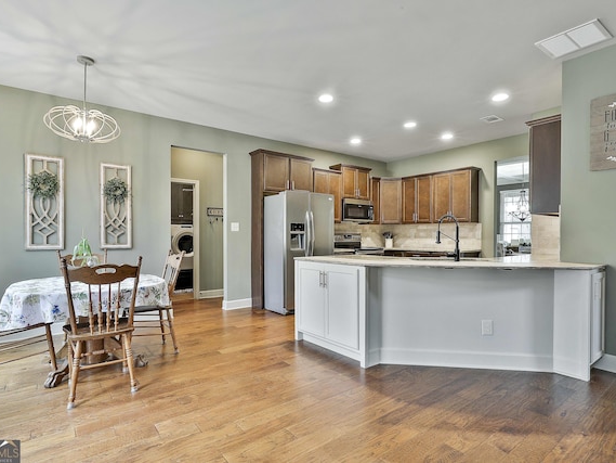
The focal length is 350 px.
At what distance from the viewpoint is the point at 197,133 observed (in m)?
4.93

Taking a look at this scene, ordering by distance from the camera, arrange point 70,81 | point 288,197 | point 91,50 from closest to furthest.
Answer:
point 91,50 → point 70,81 → point 288,197

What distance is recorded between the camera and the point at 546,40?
2.80 metres

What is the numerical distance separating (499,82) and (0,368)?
5.31m

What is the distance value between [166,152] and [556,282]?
4535 millimetres

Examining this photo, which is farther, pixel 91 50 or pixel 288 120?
pixel 288 120

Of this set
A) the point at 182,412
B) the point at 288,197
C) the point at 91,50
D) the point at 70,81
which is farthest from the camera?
the point at 288,197

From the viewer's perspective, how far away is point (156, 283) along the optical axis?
2.92 meters

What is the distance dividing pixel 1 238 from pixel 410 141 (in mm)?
5691

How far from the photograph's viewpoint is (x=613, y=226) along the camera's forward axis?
9.51 feet

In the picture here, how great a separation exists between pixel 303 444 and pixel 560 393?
1.87 meters

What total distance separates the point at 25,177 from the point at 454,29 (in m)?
4.38

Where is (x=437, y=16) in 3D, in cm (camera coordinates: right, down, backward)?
(92, -153, -250)

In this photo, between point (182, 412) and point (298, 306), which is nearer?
point (182, 412)

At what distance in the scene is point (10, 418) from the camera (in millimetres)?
2063

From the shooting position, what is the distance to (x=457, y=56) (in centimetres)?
307

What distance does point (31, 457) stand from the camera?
5.56ft

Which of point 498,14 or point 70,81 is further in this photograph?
point 70,81

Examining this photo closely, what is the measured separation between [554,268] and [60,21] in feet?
13.3

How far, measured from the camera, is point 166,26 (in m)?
2.57

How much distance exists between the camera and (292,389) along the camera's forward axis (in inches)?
98.6

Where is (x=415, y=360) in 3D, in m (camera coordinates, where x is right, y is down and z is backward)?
(0.91, 1.10, -3.00)

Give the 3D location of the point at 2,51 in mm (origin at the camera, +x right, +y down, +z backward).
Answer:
(-2586, -1522, -2866)
